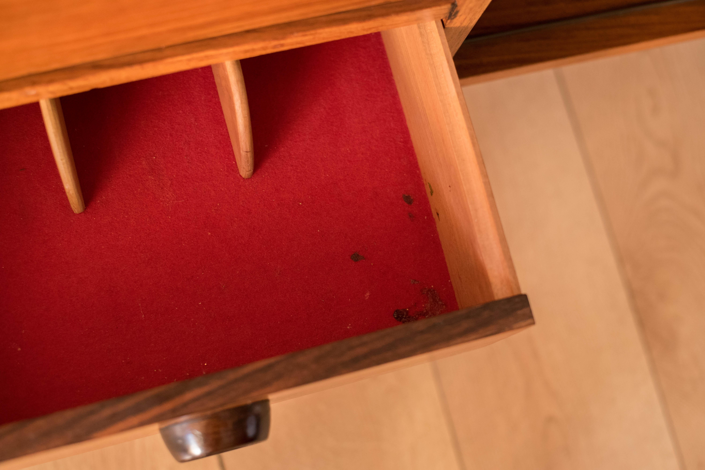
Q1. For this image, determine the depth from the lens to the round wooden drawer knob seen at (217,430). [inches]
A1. The depth at the round wooden drawer knob seen at (217,430) is 16.2 inches.

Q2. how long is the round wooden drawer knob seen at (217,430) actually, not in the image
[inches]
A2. Tip to tip, the round wooden drawer knob seen at (217,430) measures about 2.8 inches.

